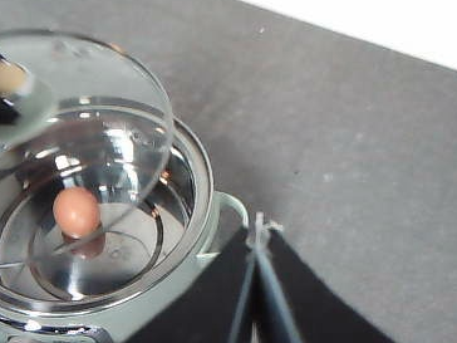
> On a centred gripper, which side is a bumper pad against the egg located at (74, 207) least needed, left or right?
right
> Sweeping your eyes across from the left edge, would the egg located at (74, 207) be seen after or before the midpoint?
before
